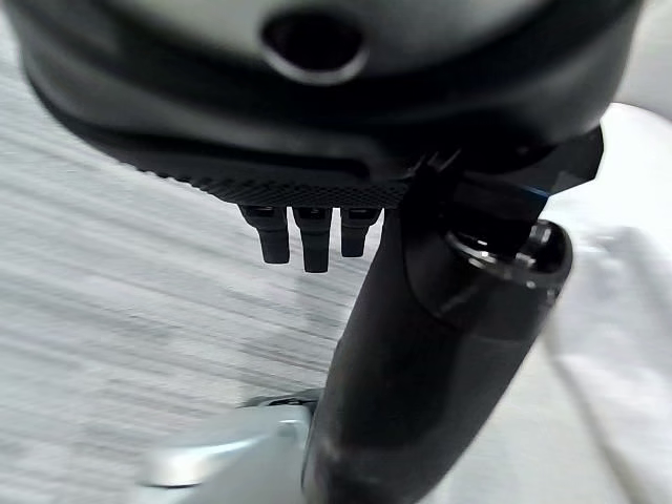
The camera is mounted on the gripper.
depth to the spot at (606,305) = 23.5 centimetres.
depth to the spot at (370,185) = 7.2 centimetres.
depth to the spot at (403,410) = 8.9 centimetres.
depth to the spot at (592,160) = 6.7 centimetres.
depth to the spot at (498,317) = 7.1 centimetres.
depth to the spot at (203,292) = 57.3 centimetres.
